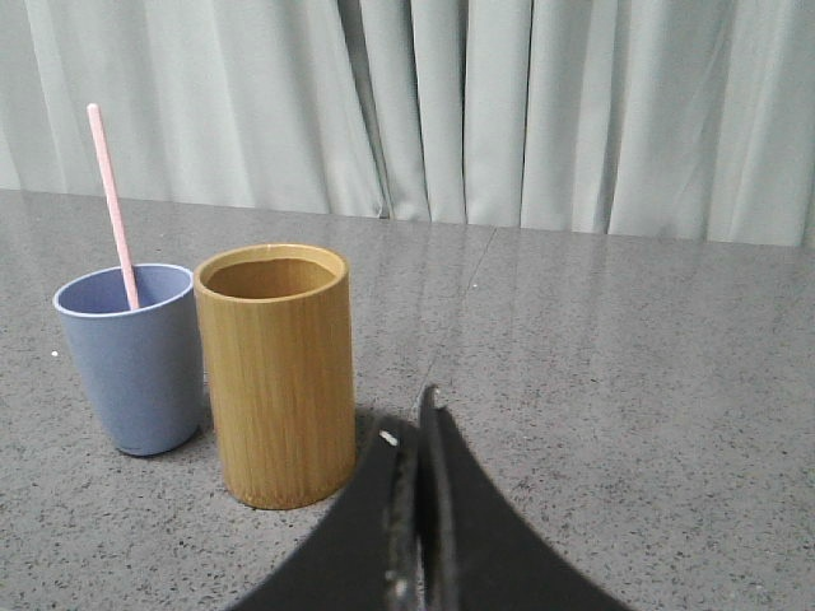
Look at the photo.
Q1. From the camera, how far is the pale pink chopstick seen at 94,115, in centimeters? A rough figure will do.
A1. 41 cm

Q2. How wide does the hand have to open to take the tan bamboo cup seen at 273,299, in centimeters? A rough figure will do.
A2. 8 cm

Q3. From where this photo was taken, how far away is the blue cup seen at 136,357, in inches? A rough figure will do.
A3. 14 in

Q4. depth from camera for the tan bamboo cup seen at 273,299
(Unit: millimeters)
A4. 306 mm

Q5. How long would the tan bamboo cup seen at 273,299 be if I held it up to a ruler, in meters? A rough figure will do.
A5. 0.15 m

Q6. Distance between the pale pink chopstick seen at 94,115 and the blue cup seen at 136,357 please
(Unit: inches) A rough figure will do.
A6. 6 in

